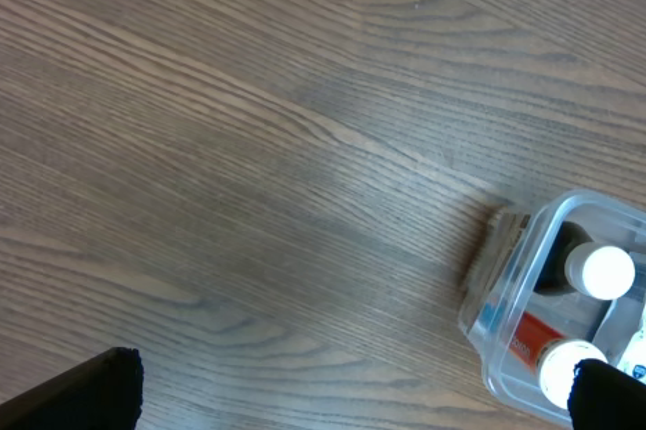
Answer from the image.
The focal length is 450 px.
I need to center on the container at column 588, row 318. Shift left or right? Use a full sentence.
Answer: Compared with the jaws, the container at column 588, row 318 is off to the right.
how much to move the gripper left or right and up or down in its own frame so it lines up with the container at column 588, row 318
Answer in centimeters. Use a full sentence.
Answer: To center the container at column 588, row 318 on the tool axis, the gripper moves 19.1cm right and 16.4cm down.
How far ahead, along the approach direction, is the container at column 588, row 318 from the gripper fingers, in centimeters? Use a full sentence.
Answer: Along the tool axis, the container at column 588, row 318 sits beyond the tool tip by 22.0cm.
